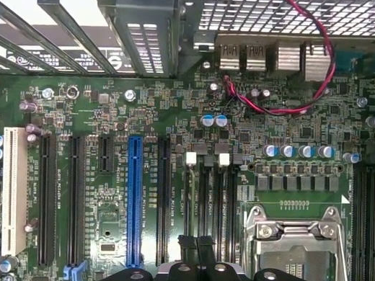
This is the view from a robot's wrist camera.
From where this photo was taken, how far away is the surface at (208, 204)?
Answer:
Roughly 0.208 m from the viewpoint.
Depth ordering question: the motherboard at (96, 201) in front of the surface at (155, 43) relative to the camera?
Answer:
no
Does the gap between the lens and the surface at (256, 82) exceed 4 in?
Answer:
yes
